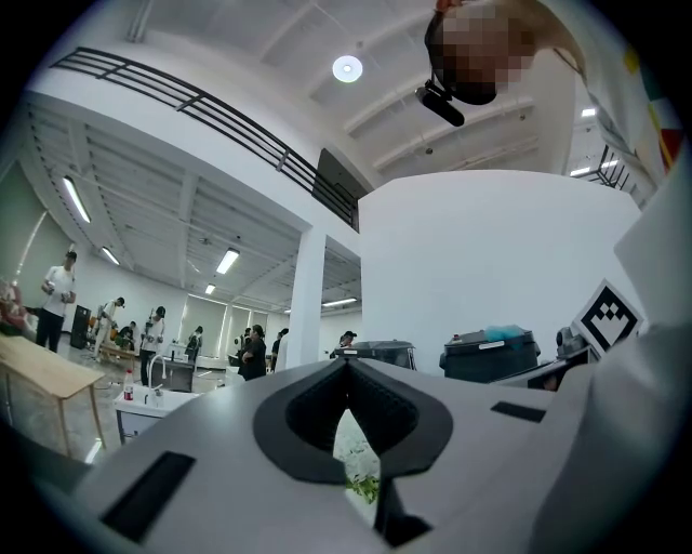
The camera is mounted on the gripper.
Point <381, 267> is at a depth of 226 cm.
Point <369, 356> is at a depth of 107 cm.
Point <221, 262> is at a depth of 243 cm.
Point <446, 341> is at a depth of 147 cm.
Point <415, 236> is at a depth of 206 cm.
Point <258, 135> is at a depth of 166 cm.
